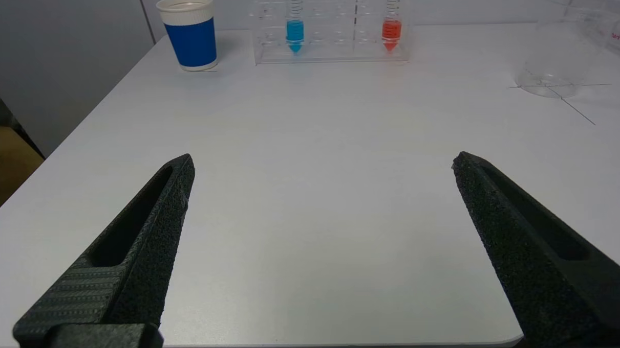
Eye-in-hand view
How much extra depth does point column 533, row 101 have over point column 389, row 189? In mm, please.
111 millimeters.
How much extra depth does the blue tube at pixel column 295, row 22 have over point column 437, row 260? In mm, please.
254 millimeters.
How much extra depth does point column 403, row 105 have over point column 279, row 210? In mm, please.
125 millimeters.
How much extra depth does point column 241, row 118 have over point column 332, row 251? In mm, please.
141 millimeters.
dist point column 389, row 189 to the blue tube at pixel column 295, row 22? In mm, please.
331 millimeters.
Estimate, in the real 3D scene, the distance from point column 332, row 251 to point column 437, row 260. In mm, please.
80 millimeters.
